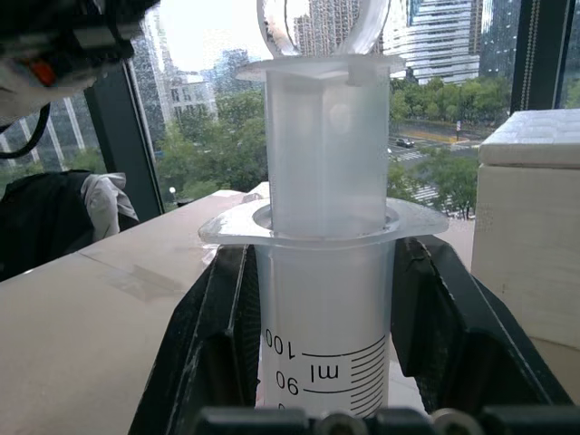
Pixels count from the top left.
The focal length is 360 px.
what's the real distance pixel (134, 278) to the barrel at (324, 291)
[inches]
19.5 inches
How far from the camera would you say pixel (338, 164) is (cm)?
7.5 centimeters
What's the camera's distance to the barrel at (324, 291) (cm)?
7.9 centimeters
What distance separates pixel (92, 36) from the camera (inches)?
6.8 inches
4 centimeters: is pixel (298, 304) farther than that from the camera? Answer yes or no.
yes
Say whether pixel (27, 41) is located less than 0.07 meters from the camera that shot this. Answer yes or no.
no
